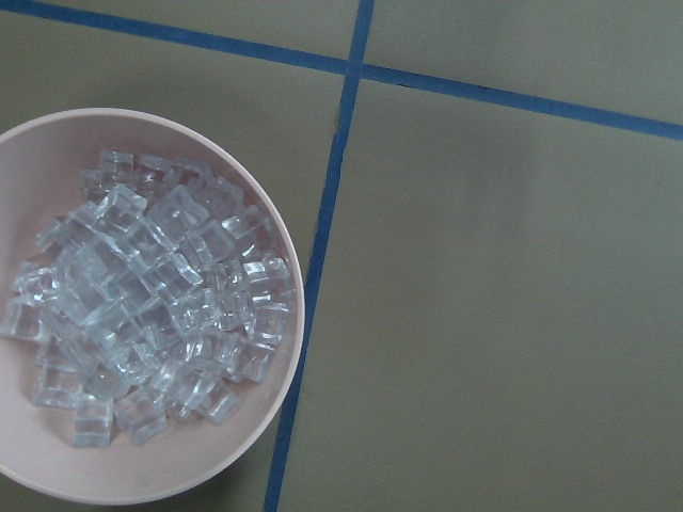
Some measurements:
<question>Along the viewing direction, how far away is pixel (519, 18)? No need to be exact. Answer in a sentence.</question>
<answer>Pixel (519, 18) sits about 34cm away.</answer>
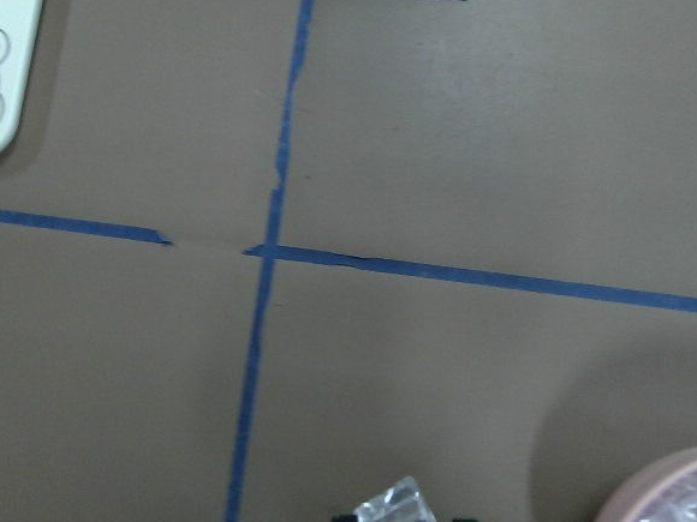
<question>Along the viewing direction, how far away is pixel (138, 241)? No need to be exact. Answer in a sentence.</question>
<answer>Pixel (138, 241) sits about 41cm away.</answer>
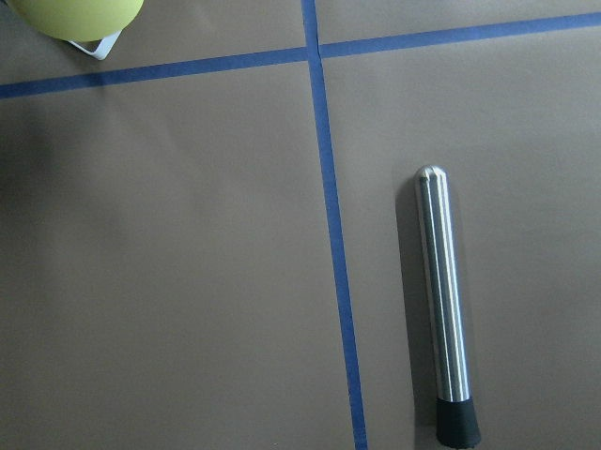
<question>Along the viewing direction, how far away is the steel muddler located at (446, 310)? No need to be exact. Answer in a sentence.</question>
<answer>The steel muddler located at (446, 310) sits about 32cm away.</answer>
